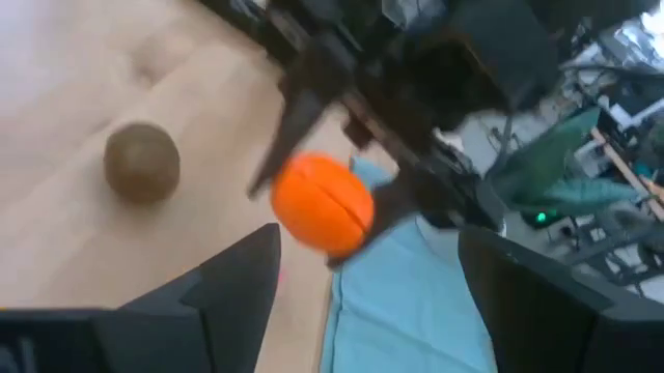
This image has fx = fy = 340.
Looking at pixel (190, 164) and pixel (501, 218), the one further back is pixel (190, 164).
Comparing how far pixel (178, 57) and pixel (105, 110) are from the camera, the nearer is pixel (105, 110).
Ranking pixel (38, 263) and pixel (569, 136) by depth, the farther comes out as pixel (569, 136).
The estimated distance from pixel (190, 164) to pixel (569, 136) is 14.2 in.
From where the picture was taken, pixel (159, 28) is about 15.4 in away.
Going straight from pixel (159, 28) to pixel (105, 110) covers 6.1 in.
